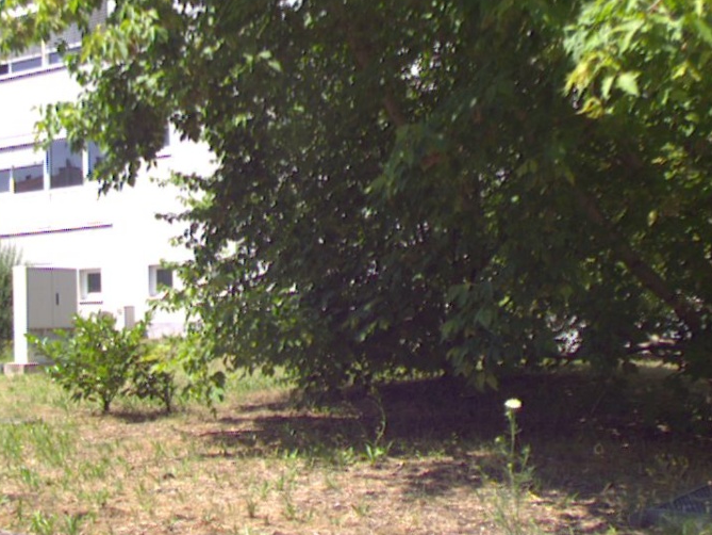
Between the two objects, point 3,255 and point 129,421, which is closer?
point 129,421

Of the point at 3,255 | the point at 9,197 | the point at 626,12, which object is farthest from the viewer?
the point at 9,197

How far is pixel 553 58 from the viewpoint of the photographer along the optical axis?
4333 millimetres

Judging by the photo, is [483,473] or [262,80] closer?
[483,473]

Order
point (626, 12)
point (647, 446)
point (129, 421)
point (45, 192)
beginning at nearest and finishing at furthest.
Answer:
point (626, 12) → point (647, 446) → point (129, 421) → point (45, 192)

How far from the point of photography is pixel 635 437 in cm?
609

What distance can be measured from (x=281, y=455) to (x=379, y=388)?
1.43 meters

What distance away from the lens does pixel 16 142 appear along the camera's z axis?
2506 cm

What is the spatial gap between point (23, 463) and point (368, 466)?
1.72 metres

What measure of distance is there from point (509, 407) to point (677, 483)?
11.1 feet

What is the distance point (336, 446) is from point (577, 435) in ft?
4.72

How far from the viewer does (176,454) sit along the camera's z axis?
17.8 ft

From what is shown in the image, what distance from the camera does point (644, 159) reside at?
16.6 feet

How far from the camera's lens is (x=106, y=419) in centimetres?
756

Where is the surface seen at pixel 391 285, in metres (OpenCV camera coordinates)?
(0.18, 0.10, 6.08)

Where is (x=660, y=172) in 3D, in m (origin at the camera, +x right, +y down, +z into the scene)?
(1.34, -0.41, 5.05)

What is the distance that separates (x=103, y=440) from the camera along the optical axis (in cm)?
616

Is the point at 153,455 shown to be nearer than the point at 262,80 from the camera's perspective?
Yes

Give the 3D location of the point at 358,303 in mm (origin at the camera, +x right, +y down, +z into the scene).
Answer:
(-6, 210, 6297)

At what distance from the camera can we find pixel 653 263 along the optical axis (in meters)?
5.47

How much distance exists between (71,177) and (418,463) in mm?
25459

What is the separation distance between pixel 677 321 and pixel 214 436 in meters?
2.66

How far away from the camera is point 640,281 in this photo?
5.14 m
